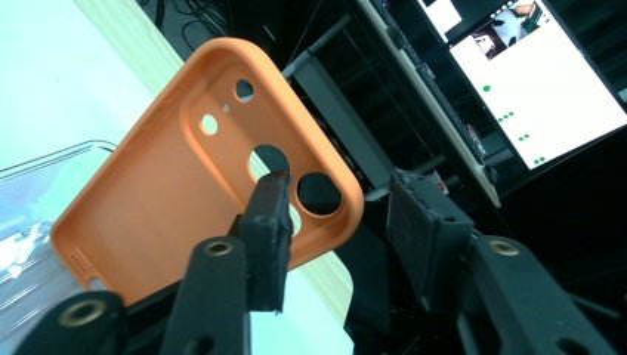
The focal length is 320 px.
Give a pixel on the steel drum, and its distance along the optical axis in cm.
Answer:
Not found
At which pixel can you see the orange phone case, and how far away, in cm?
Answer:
column 184, row 178, 12.7 centimeters
